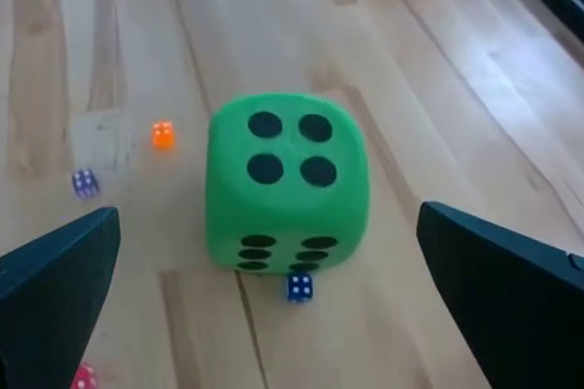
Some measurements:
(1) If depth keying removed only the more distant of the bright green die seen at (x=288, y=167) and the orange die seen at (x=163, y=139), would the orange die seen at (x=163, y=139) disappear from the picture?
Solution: Yes
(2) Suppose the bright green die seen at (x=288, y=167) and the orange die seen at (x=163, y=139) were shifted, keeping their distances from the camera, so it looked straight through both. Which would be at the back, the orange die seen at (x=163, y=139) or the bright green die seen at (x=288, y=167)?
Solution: The orange die
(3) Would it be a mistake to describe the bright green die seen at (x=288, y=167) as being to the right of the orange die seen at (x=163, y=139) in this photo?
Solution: No
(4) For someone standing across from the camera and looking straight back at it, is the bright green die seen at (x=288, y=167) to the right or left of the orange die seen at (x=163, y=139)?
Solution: Left
